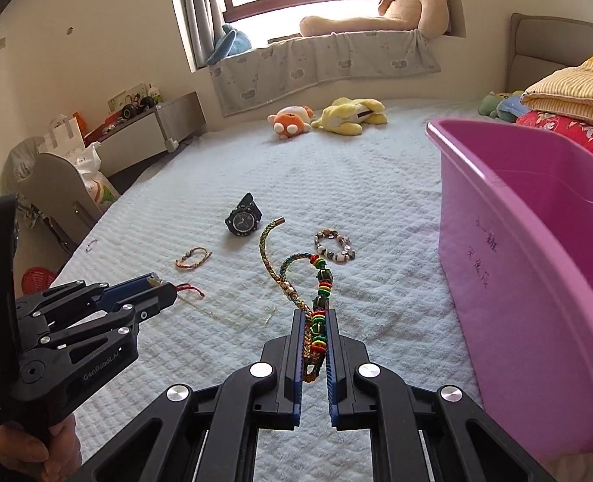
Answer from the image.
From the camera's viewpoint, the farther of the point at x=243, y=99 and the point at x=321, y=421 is the point at x=243, y=99.
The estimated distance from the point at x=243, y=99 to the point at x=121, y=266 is 1.083 meters.
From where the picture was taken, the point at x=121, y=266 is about 0.500 meters away.
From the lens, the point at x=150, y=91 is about 1.138 meters away.
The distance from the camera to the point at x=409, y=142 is 0.693 meters.
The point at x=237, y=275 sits 0.395 meters from the camera.
